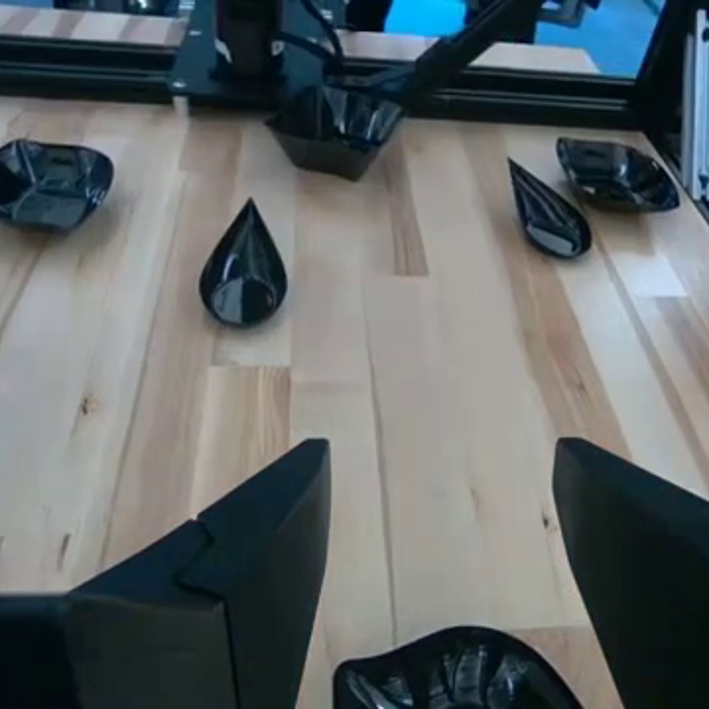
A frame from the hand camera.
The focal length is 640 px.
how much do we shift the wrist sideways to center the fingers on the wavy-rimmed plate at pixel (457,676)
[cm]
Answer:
right: 1.4
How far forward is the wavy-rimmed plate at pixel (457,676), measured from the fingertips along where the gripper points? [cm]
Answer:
7.6
